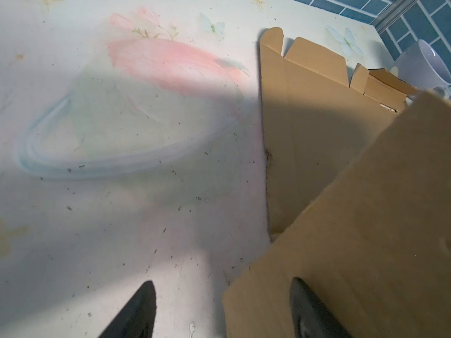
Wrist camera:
the cardboard at pixel (445, 240) alignment move from the gripper's centerline (mm) ... right: 55, up: 49
